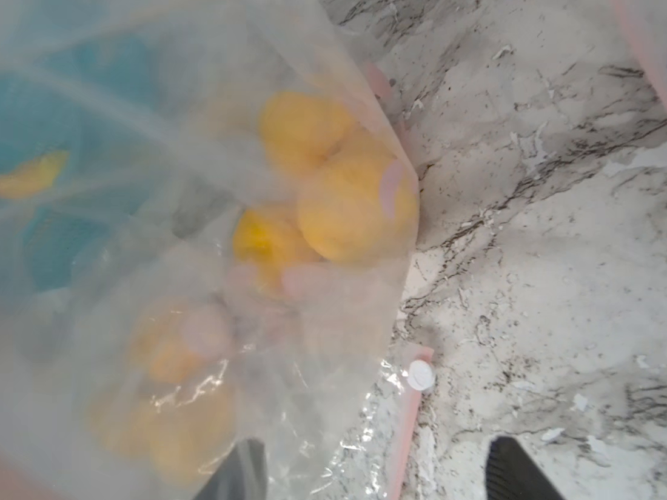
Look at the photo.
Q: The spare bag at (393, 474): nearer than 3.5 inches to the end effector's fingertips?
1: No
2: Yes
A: 1
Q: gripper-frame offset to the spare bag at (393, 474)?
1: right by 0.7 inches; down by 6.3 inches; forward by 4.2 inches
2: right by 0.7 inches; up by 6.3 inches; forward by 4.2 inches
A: 1
